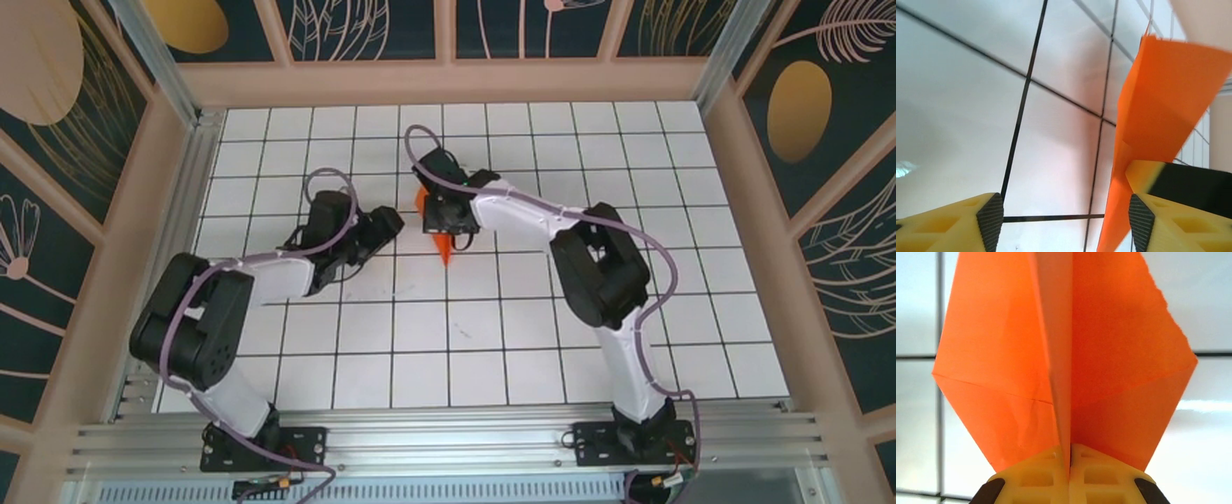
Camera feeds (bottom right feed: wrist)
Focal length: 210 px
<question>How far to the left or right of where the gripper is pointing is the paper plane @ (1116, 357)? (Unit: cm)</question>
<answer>Right 2.6 cm</answer>
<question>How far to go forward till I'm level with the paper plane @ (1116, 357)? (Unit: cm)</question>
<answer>About 3.7 cm</answer>
